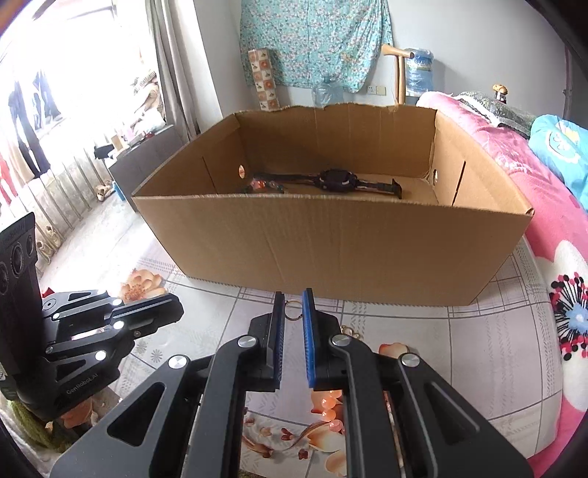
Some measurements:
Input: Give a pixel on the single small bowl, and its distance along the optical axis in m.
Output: This image doesn't seem to have a single small bowl in it.
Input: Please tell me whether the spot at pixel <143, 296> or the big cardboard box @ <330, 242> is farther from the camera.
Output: the spot at pixel <143, 296>
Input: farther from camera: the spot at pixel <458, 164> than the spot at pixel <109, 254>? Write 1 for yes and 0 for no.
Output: 0
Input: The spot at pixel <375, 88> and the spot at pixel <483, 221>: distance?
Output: 2.085 meters
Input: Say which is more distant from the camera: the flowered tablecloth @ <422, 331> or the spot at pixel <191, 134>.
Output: the spot at pixel <191, 134>
